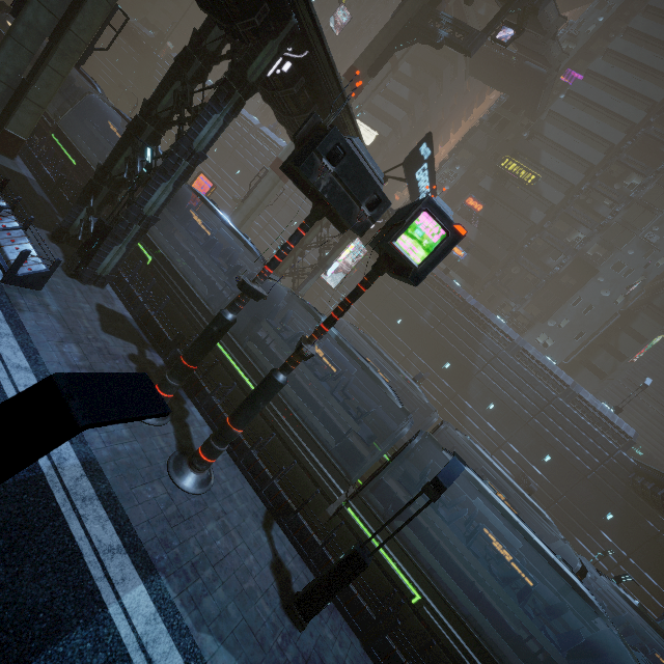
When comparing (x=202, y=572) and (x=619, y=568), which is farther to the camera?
(x=619, y=568)

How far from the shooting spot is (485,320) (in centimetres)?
3297

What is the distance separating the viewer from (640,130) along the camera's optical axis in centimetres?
3881

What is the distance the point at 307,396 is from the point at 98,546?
907 centimetres

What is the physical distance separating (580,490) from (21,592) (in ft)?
120

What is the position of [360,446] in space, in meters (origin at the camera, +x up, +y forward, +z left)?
(-6.17, 17.86, -1.53)

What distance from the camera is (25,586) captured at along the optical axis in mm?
5273

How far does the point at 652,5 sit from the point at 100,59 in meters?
80.9

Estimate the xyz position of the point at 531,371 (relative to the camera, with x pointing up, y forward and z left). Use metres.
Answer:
(-3.78, 31.41, -18.89)

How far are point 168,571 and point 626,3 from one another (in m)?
71.9

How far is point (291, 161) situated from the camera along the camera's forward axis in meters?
8.26

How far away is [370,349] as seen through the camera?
35969 millimetres

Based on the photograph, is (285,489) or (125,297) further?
(125,297)

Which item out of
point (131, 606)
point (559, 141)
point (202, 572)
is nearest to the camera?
point (131, 606)

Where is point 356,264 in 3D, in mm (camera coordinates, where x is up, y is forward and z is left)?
(7605, 37156, -2729)

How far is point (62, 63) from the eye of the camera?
49.8 ft

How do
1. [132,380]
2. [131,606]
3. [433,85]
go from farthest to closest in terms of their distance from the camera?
[433,85] → [131,606] → [132,380]

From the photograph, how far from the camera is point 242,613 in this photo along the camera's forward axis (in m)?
7.40

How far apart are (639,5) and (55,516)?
72883mm

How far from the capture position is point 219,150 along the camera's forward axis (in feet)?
153

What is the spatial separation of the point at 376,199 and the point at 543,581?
18481 mm

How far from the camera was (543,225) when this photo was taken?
41.2 m

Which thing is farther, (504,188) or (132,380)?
(504,188)
